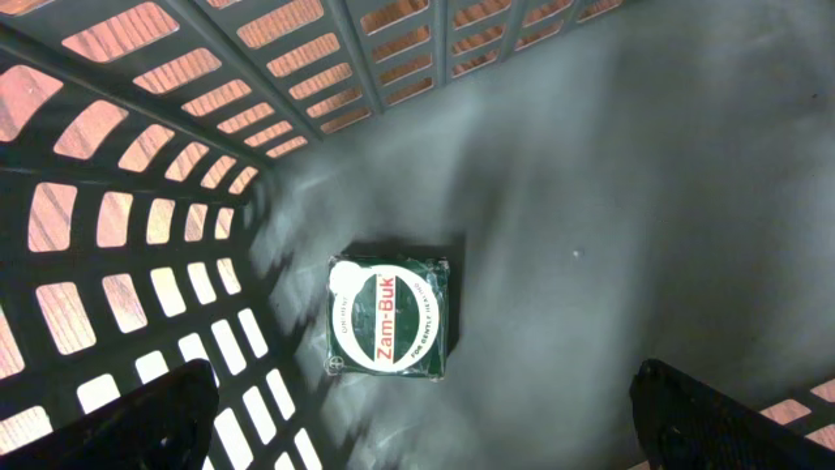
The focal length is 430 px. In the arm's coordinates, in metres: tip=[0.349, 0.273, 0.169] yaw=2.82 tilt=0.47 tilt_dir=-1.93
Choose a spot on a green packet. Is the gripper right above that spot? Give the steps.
Green packet: pixel (386, 291)
Where the gripper would land: (414, 302)
Offset right in the picture ≈ -0.015 m
Offset up in the picture ≈ 0.006 m
Picture right, in the arm's axes = (cos(yaw), sin(yaw)) = (cos(2.82), sin(2.82)) = (-0.949, 0.316)
Picture up, in the arm's axes = (-sin(yaw), cos(yaw)) = (-0.316, -0.949)
Move = offset right × picture right + offset up × picture up = -0.015 × (-0.949, 0.316) + 0.006 × (-0.316, -0.949) = (0.012, -0.010) m
New position = tip + move = (0.349, 0.273) + (0.012, -0.010) = (0.361, 0.263) m
Distance to move = √(0.012² + (-0.010)²) = 0.016 m
Lined up (within 0.02 m)? 0.016 < 0.02, so yes
